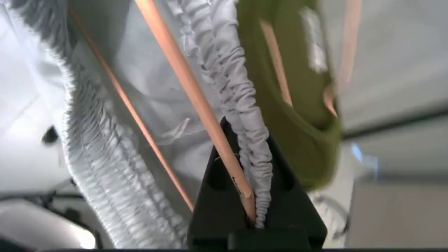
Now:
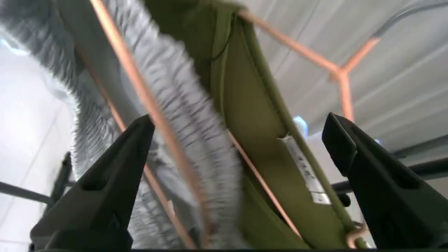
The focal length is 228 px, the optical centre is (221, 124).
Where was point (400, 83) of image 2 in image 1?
[413, 105]
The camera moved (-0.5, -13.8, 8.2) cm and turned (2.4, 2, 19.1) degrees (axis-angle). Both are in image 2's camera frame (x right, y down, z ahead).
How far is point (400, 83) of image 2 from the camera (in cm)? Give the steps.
Match in image 1: (413, 105)
Lens distortion: too large to triangulate
Depth by eye ≈ 92.7 cm
